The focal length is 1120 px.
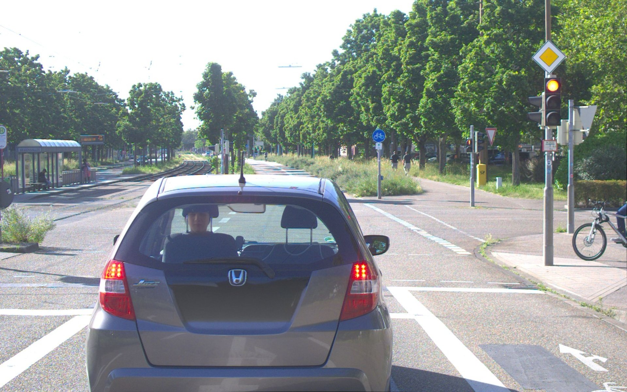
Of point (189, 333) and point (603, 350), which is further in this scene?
point (603, 350)

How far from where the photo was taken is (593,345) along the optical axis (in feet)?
34.2

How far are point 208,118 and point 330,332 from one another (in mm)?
62451

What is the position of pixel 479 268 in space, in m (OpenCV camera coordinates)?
(2.85, 1.29, 18.99)

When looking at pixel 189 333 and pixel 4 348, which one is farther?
pixel 4 348

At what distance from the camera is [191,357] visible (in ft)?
18.7

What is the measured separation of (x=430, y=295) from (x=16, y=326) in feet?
18.1

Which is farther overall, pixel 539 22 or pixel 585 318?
pixel 539 22

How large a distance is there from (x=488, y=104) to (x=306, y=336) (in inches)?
1991

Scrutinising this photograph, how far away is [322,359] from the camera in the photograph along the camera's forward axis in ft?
18.8

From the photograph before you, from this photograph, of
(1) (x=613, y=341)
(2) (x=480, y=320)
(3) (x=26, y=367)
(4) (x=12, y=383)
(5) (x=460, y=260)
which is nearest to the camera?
(4) (x=12, y=383)

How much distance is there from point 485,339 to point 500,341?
159 millimetres

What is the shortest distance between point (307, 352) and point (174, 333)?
685 mm

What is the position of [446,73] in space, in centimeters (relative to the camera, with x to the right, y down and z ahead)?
(798, -693, 6613)

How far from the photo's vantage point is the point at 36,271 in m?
17.3

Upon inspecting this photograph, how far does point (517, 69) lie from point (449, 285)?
132 ft

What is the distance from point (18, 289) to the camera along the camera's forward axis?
48.2 ft

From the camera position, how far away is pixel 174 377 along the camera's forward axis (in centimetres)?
573

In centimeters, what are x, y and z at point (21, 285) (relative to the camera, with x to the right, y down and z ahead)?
(-391, 126, 1510)

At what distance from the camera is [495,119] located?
54.5 metres

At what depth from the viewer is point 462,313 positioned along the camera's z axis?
41.5ft

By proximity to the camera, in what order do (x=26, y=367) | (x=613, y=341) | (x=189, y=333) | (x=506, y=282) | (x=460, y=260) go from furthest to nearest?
(x=460, y=260) → (x=506, y=282) → (x=613, y=341) → (x=26, y=367) → (x=189, y=333)

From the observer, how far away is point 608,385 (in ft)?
27.5
